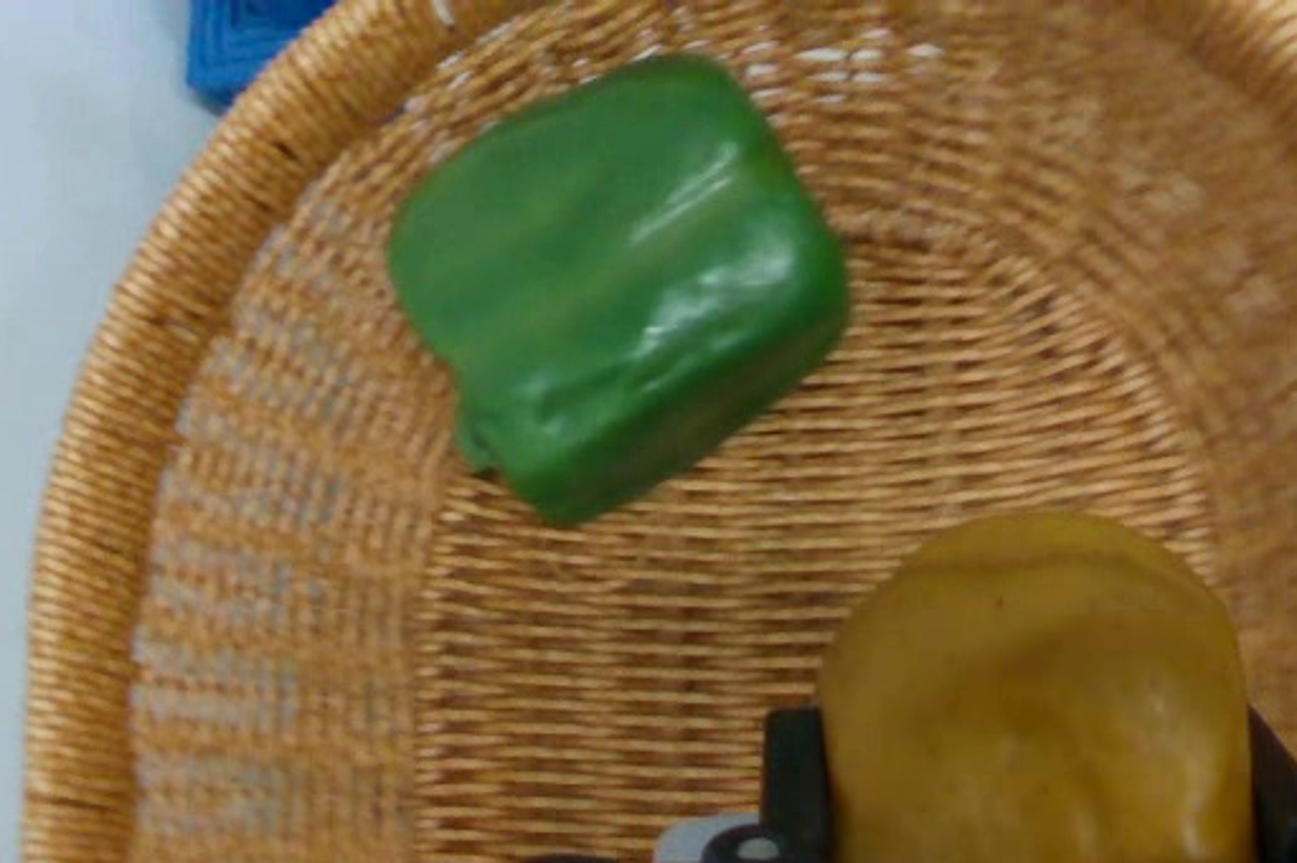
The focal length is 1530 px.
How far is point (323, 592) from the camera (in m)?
0.337
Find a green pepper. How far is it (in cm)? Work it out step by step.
Pixel: (620, 280)
Endpoints: (455, 378), (794, 174)
Apparent size = √((794 - 455)² + (378 - 174)²) = 396 px
Real size ≈ 7.1 cm
Depth = focal length · real size / apparent size = 1530 · 7.1 / 396 = 27.4 cm
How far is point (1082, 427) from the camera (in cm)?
30.7
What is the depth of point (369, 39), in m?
0.287
